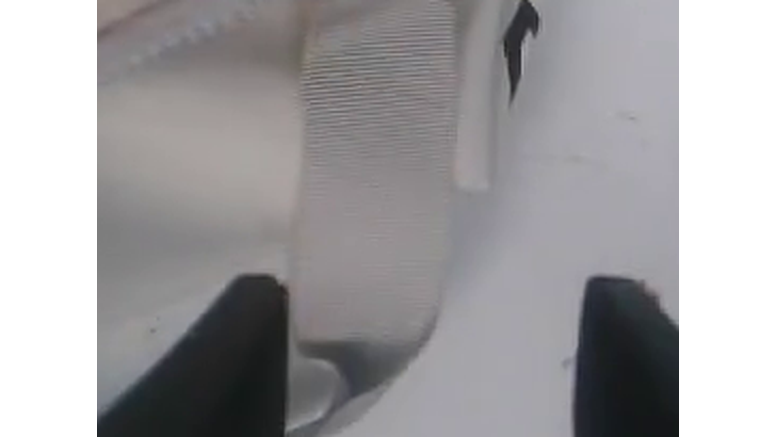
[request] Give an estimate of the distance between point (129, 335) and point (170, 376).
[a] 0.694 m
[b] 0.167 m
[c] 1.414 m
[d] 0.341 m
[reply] b
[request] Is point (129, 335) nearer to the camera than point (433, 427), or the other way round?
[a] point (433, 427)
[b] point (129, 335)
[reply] b
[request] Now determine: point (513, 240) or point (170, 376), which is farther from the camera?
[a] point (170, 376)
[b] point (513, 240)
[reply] b
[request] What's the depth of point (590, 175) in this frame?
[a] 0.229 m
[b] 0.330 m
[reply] b
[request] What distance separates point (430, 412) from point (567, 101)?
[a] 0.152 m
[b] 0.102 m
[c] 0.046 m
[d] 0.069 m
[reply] b
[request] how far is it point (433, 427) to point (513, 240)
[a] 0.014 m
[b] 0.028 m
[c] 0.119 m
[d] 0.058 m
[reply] d
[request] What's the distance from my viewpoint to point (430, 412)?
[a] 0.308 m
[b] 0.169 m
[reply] a
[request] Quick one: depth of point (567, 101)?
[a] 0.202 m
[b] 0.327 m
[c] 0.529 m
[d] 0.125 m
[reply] b
